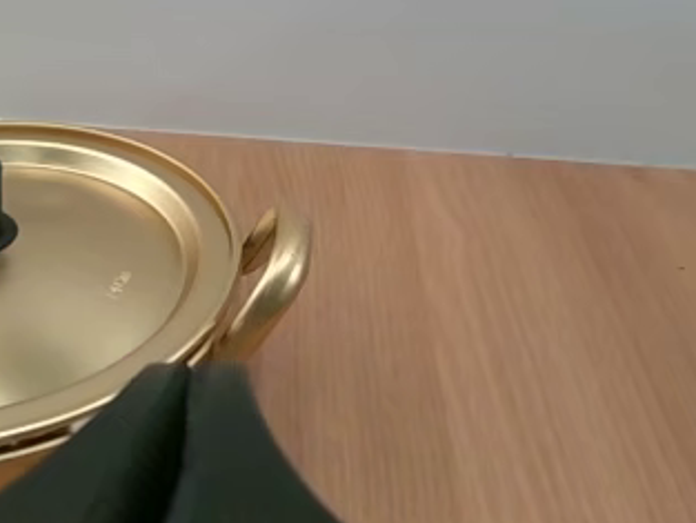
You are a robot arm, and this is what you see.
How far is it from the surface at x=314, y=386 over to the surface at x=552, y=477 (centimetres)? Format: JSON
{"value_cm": 9.1}
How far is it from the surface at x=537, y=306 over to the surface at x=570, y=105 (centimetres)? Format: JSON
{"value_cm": 15.1}
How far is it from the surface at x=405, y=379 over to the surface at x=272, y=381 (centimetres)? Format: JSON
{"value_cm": 5.2}
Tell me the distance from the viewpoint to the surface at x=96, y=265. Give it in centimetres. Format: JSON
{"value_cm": 25.1}
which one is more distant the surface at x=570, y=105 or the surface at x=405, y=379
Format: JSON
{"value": "surface at x=570, y=105"}
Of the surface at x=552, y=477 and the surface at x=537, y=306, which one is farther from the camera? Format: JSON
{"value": "surface at x=537, y=306"}
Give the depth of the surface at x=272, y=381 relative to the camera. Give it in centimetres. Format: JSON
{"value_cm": 33.6}
